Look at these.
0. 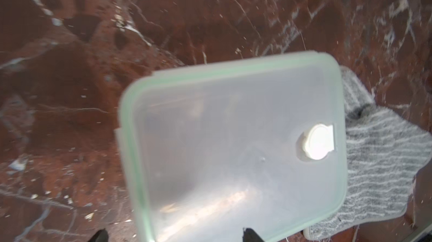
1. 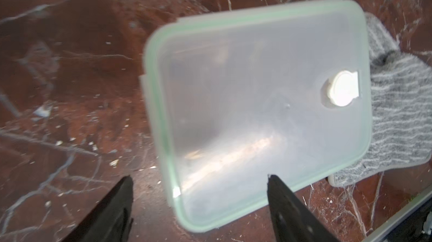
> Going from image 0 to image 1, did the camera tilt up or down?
down
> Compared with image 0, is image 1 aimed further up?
no
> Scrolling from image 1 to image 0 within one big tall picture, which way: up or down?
up
